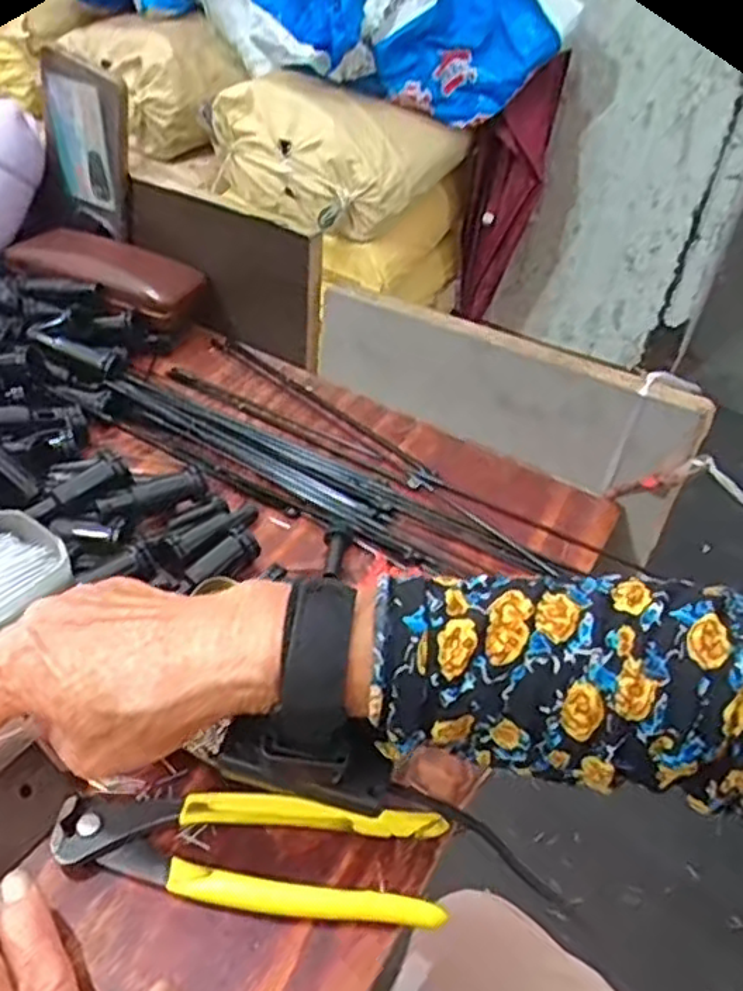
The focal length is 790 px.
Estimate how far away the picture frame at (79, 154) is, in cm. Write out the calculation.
Edges: (45, 48), (125, 239)
Real span parallel to the image plane ≈ 15.6 cm
Apparent span = √((125 - 45)² + (239 - 48)²) = 207 px
Distance from the camera = focal length × real span / apparent span = 790 × 15.6 / 207 = 59.5 cm
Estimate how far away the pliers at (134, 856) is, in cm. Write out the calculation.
Edges: (54, 858), (440, 906)
Real span parallel to the image plane ≈ 16.9 cm
Apparent span = √((440 - 54)² + (906 - 858)²) = 389 px
Distance from the camera = focal length × real span / apparent span = 790 × 16.9 / 389 = 34.3 cm
